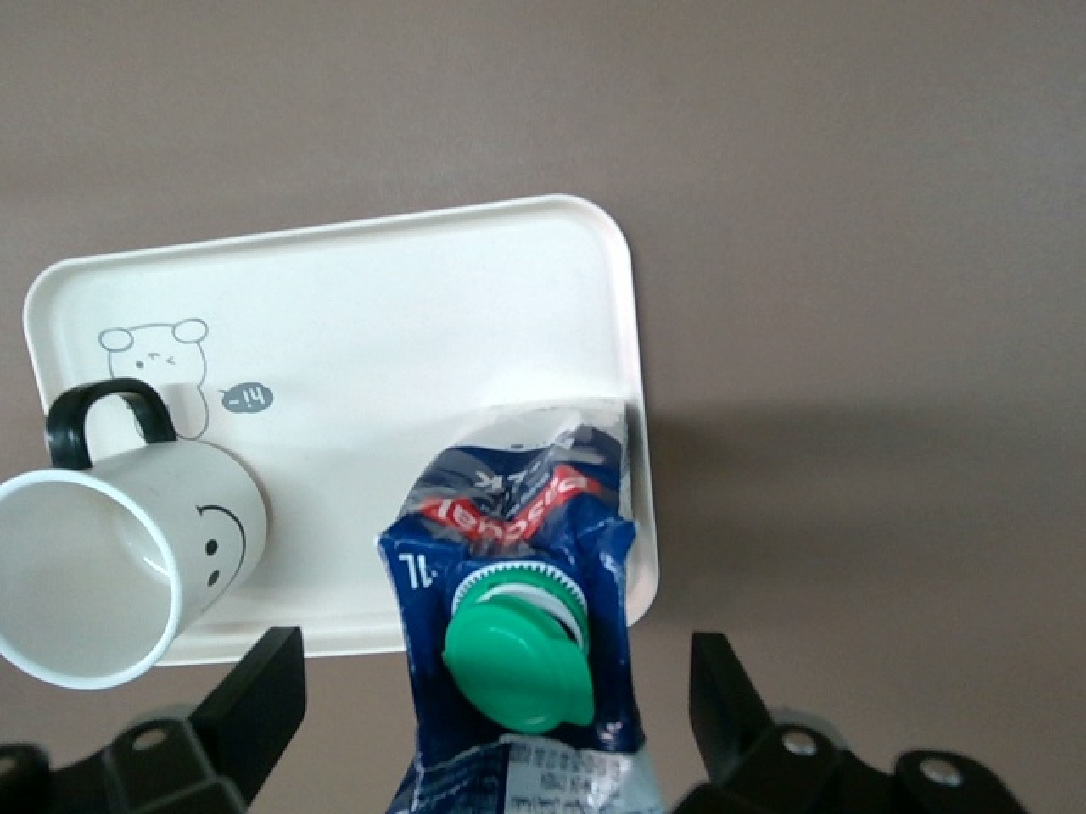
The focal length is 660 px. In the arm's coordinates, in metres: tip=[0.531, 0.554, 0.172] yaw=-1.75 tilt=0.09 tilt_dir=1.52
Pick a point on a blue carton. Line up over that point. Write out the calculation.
Blue carton: at (526, 545)
Spot straight below the gripper: (504, 648)
Gap right in the image ≈ 0.007 m
Gap up in the image ≈ 0.029 m
Image right, in the arm's axes = (cos(yaw), sin(yaw)) = (cos(-1.75), sin(-1.75)) = (-0.178, -0.984)
Image up, in the arm's axes = (-sin(yaw), cos(yaw)) = (0.984, -0.178)
Move = gap right · image right + gap up · image up = 0.007 · (-0.178, -0.984) + 0.029 · (0.984, -0.178) = (0.027, -0.012) m
Goal = tip + move = (0.531, 0.554) + (0.027, -0.012) = (0.558, 0.542) m
Distance to move = √(0.027² + (-0.012)²) = 0.030 m
Lined up to begin with (within 0.02 m)? 0.030 ≥ 0.02, so no
